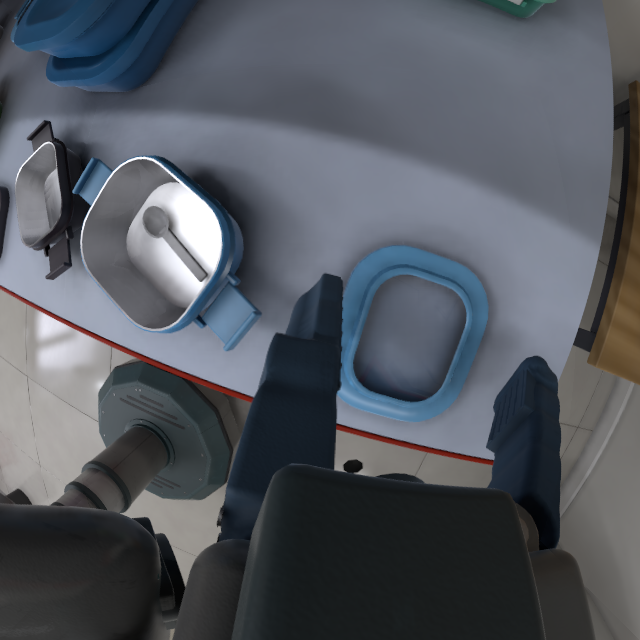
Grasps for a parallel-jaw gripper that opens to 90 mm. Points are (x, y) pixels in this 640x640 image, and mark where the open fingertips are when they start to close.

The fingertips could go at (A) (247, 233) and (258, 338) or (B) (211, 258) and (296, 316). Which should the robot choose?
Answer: B

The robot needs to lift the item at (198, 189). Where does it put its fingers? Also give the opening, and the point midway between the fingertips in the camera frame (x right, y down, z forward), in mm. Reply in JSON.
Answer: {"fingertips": [[175, 335], [250, 204]], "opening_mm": 90, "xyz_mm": [-63, -27, 177]}

